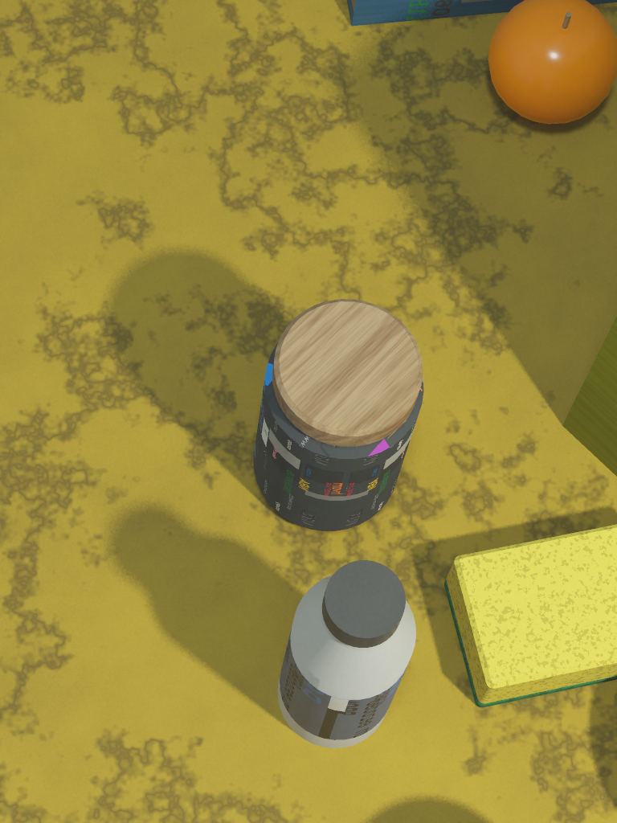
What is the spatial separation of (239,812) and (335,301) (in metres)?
0.217

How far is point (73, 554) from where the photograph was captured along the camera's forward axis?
93.9 cm

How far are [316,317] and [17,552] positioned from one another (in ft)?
0.584

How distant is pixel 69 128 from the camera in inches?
40.04

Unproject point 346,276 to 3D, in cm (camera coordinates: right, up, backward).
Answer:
(1.8, 6.2, -99.9)

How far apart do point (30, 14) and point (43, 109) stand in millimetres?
53

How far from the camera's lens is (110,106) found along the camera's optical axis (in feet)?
3.357

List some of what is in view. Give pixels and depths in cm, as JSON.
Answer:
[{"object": "jar", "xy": [337, 414], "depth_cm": 84.9}]

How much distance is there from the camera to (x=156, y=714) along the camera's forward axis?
3.002ft

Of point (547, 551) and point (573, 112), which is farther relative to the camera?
point (573, 112)

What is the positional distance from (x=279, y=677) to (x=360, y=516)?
8.0cm

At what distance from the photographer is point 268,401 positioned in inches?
34.25

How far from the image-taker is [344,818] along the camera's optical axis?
90.5 centimetres

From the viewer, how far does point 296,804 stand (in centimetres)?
90.5

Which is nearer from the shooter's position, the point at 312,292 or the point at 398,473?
the point at 398,473

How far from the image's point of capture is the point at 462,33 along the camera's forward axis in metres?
1.053

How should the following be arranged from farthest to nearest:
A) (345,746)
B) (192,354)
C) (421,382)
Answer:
(192,354), (345,746), (421,382)

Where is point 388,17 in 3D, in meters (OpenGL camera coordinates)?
(0.039, 0.190, -1.046)
